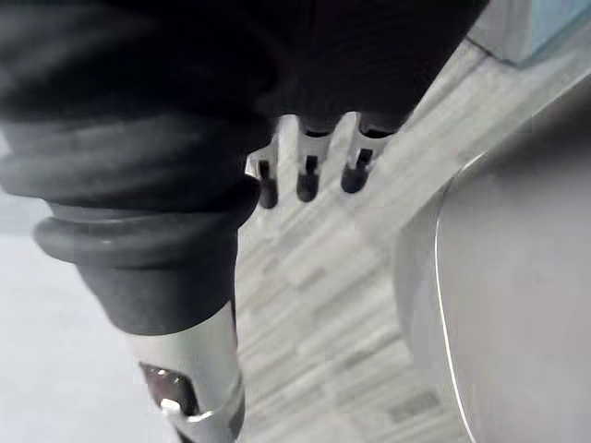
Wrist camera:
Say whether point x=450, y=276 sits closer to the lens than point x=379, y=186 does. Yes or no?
Yes.

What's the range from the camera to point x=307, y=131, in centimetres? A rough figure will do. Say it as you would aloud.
Twelve centimetres.

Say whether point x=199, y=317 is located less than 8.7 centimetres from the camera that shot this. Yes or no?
Yes.

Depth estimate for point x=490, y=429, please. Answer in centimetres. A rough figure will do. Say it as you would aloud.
Fifteen centimetres.

